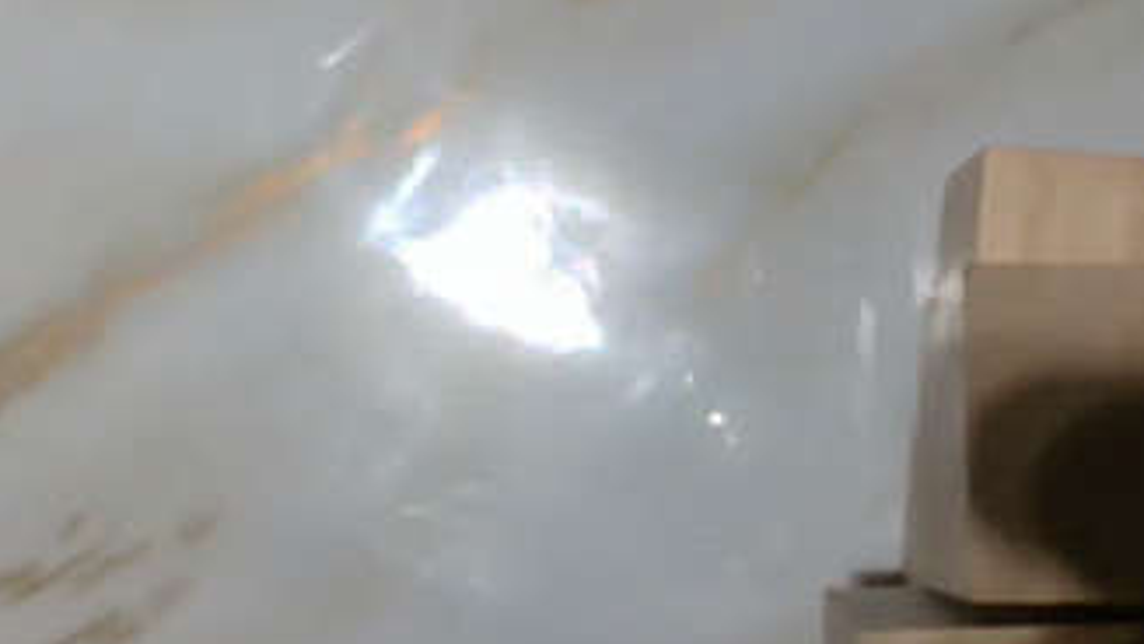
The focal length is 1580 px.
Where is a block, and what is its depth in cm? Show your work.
Location: (1114, 411)
Endpoints: (1109, 267), (1109, 603)
Size in the image = 603 - 267 = 336 px
Actual size ~ 4.7 cm
Depth = focal length * actual size / size in the image = 1580 * 4.7 / 336 = 22.1 cm
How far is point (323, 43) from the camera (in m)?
0.31
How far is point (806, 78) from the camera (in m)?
0.31
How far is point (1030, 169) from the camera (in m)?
0.27
